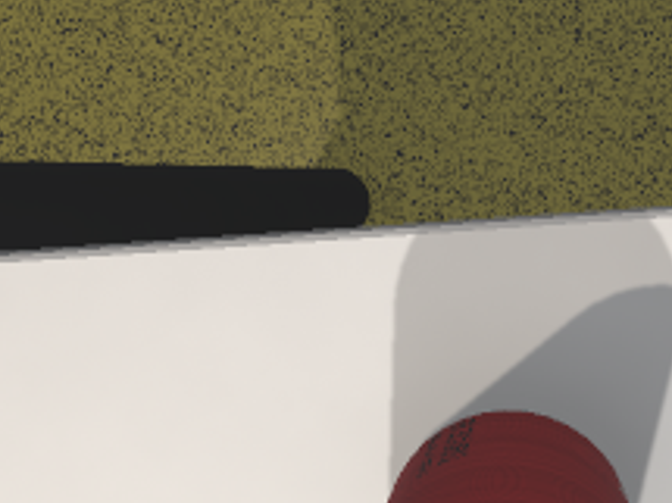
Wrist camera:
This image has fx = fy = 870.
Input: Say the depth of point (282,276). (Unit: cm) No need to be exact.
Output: 27 centimetres
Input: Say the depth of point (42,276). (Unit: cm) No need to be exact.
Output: 29 centimetres
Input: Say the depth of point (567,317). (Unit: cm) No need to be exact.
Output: 25 centimetres
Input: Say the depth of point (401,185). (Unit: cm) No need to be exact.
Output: 113 centimetres
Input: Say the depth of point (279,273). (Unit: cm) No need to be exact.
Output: 27 centimetres
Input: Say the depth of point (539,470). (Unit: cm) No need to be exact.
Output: 21 centimetres
